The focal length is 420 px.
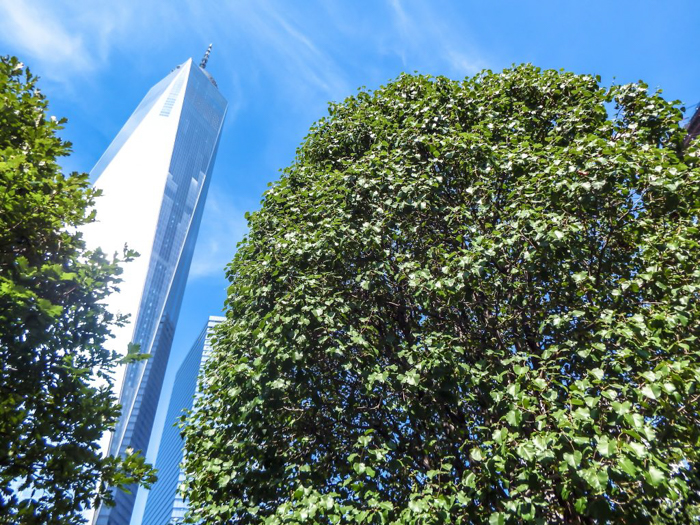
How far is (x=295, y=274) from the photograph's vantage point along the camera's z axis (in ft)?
25.2

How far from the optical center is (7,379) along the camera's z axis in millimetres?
5277

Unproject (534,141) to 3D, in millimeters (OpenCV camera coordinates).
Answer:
(4064, -2665, 9172)

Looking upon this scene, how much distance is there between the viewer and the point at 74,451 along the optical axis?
5148 millimetres

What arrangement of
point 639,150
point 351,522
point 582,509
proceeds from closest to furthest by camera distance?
point 582,509 < point 351,522 < point 639,150

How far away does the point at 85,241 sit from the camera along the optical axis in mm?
6312

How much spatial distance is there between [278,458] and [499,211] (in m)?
5.89

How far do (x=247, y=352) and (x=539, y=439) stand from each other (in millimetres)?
5103

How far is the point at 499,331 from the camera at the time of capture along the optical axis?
7594 mm

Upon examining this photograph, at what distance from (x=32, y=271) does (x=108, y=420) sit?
2.27 m

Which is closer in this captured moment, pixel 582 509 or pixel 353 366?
pixel 582 509

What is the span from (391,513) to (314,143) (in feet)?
29.1

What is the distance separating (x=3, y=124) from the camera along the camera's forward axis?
20.1ft

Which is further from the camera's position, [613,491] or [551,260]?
[551,260]

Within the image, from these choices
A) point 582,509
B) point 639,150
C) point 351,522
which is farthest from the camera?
point 639,150

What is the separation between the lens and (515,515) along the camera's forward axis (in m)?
5.09

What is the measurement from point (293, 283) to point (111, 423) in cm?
347

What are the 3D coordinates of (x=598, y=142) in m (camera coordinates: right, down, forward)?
(3.96, -1.91, 6.63)

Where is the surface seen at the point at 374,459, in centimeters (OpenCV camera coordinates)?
(35, 283, 599)

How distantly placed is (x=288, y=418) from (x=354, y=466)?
2.07m

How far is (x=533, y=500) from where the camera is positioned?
195 inches

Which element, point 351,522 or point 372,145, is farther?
point 372,145

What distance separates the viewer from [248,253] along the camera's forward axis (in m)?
9.44
